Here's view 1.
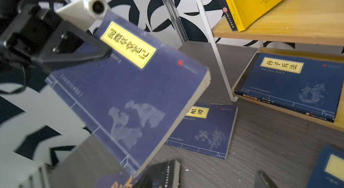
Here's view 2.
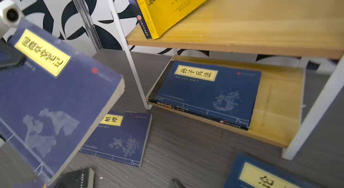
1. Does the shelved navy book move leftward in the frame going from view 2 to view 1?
no
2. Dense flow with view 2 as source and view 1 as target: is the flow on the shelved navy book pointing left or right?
right
